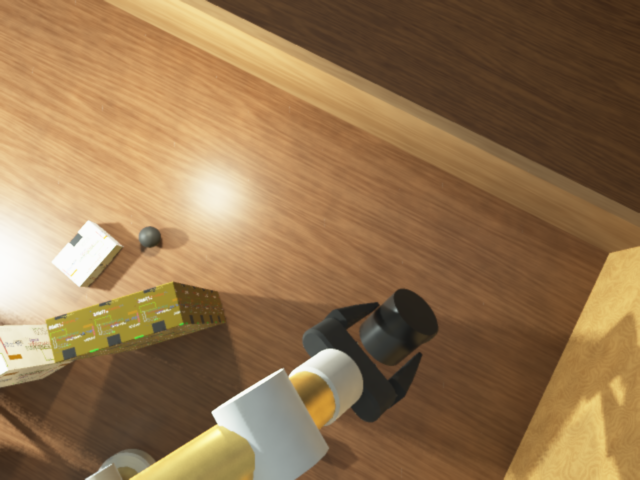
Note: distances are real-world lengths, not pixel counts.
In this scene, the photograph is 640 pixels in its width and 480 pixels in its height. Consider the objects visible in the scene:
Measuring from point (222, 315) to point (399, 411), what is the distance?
1.174 ft

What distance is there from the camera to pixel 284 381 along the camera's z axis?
0.519 m

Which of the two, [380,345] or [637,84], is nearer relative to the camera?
[380,345]

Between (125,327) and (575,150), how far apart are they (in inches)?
62.11

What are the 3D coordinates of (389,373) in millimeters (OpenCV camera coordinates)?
(124, 239, 980)

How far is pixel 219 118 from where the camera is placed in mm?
1055

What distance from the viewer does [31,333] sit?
0.902m

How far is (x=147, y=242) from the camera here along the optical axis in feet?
3.245

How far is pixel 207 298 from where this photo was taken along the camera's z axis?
2.962ft

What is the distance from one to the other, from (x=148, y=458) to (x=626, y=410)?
29.65 inches

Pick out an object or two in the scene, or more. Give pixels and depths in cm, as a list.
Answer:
- ball (149, 236): 98.7 cm
- box (87, 254): 99.0 cm

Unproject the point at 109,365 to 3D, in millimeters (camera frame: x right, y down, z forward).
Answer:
(-382, 228, 996)

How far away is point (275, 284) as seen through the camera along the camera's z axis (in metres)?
1.008

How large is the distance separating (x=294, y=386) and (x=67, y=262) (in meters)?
0.625

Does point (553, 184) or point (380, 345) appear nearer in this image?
point (380, 345)

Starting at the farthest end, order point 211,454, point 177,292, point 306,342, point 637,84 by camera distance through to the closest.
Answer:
point 637,84 > point 177,292 > point 306,342 > point 211,454

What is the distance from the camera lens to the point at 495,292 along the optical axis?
99.5cm

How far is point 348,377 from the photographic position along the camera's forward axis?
589 millimetres
